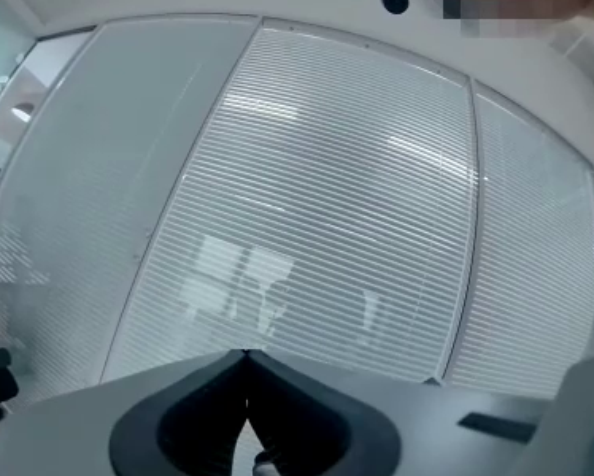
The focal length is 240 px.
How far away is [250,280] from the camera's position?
73.6cm

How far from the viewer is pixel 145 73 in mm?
878

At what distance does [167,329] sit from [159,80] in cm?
109.6

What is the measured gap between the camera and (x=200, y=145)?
2.681ft

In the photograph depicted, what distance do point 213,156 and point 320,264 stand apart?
536 millimetres

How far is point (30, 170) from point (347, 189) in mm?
1510

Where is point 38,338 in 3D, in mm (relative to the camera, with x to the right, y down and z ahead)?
(-1041, 446, 594)

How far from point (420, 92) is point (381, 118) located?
28.0 centimetres

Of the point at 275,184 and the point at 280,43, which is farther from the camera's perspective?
the point at 280,43

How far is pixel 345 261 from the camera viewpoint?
0.778 metres

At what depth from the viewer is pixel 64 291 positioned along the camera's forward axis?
65.1 centimetres

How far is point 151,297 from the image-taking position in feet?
2.259

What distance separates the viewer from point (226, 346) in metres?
0.685

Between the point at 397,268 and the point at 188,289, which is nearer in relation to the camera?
the point at 188,289

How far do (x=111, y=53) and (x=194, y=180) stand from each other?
1104 millimetres

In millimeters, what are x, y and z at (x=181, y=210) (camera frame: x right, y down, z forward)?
(-394, -98, 760)

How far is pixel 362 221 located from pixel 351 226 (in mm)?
43

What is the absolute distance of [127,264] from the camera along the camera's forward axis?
700 millimetres

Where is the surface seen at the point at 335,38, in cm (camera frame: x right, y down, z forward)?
(23.8, -96.6, 100.0)

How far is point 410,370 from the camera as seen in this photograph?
72.7cm
